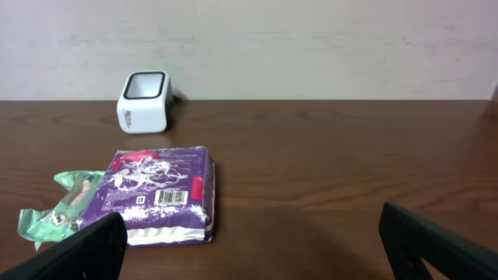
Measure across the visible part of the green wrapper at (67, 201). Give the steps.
Physical size ≈ 10.5 cm
Endpoints: (29, 240), (99, 170)
Size in the image = sqrt((99 - 29)^2 + (240 - 170)^2) = 99 px
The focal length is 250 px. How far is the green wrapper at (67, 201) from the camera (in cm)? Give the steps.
Distance from the camera = focal length * physical size / size in the image = 250 * 10.5 / 99 = 26.5 cm
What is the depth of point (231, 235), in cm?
28.2
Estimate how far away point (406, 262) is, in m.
0.082
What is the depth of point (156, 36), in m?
0.544
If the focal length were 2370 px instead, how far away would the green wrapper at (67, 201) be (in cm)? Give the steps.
Distance from the camera = focal length * physical size / size in the image = 2370 * 10.5 / 99 = 251.4 cm
